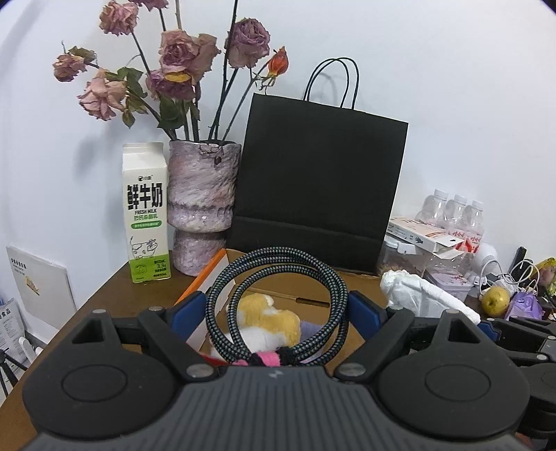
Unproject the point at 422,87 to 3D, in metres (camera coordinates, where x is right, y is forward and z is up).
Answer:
(0.305, 0.421, 0.301)

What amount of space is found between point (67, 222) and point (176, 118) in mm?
495

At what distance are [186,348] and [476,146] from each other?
2.187 feet

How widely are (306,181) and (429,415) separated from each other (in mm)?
376

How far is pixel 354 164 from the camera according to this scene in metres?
0.378

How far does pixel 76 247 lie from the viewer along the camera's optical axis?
57.8 centimetres

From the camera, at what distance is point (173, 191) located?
15.53 inches

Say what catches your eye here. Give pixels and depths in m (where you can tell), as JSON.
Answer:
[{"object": "wooden table", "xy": [103, 298], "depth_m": 0.341}, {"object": "open cardboard box", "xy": [221, 266]}]

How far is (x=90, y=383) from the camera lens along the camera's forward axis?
43 millimetres

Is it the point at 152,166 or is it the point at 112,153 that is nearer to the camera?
the point at 152,166

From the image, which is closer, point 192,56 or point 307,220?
point 192,56

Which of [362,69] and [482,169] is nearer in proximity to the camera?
[362,69]

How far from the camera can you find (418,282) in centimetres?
15.4

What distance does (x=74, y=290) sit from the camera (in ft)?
2.083

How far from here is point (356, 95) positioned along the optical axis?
0.442 m

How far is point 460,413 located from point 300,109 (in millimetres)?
398

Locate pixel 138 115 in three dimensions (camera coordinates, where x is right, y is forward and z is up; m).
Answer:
(-0.299, 0.465, 0.252)

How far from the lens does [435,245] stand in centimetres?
37.6
